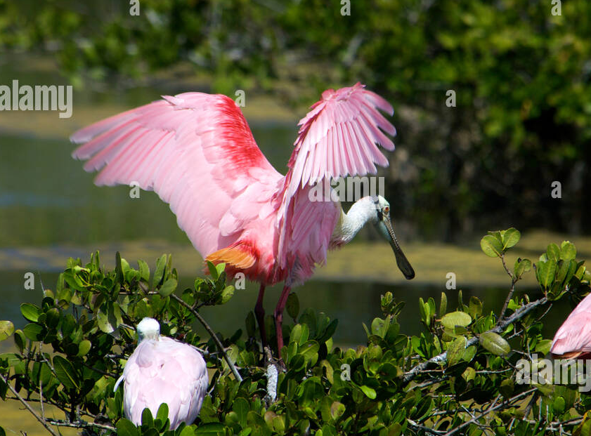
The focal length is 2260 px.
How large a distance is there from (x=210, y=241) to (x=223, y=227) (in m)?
0.26

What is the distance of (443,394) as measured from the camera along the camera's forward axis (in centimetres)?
782

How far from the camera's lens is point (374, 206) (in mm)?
9667

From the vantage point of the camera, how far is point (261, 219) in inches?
363

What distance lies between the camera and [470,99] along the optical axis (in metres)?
21.1

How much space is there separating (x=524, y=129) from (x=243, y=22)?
9.58 feet

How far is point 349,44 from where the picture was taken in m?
21.2

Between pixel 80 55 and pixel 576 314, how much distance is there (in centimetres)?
1503

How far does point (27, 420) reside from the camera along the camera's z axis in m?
11.7

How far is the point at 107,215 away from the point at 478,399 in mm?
14996

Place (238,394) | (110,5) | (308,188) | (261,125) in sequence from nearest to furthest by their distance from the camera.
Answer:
(238,394), (308,188), (261,125), (110,5)

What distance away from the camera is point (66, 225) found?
70.5 ft

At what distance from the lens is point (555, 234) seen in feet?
68.2

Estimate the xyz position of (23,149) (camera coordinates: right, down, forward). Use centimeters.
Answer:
(-347, -87, 2899)

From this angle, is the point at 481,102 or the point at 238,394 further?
the point at 481,102

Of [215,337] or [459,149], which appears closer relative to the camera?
[215,337]

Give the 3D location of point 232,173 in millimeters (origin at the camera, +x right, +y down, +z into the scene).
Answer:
(-261, -188, 9470)

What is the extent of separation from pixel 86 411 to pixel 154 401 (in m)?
0.81

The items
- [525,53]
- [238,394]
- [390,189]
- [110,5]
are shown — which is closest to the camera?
[238,394]

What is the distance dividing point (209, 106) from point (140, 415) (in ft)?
9.46

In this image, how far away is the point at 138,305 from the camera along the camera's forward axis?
7748 millimetres

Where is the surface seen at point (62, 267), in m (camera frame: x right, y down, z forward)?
(-1.84, 0.40, 18.00)
